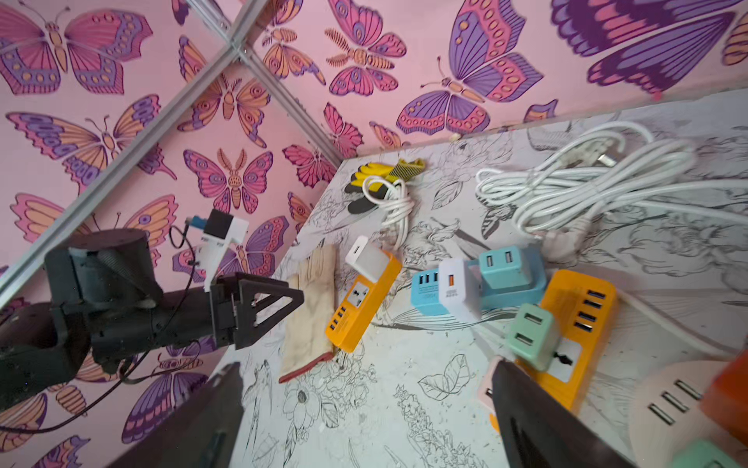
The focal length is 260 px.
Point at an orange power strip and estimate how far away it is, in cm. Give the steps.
Location: (354, 314)
Endpoints: (349, 291), (378, 308)
Size in pixels = √((378 - 349)² + (308 - 291)²) = 34 px
Real size ≈ 5.3 cm
Distance from the camera = focal length · real size / size in pixels = 260 · 5.3 / 34 = 40.5 cm
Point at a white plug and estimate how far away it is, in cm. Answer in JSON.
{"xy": [458, 281], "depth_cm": 27.6}
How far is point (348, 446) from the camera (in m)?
0.34
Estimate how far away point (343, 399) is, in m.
0.38
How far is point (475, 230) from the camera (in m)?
0.39
